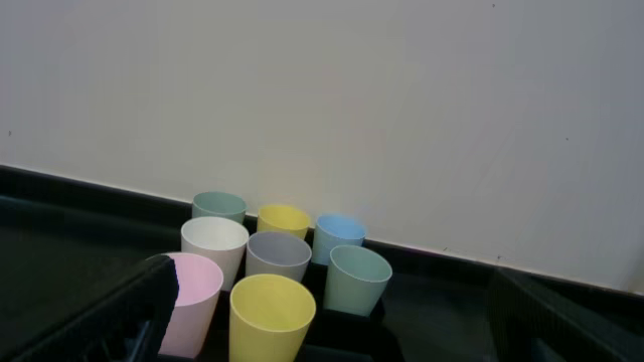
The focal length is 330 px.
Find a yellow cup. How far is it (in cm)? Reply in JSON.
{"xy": [272, 301], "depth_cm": 32.0}
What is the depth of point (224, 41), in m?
0.455
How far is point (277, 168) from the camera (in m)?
0.509
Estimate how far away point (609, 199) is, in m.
0.545
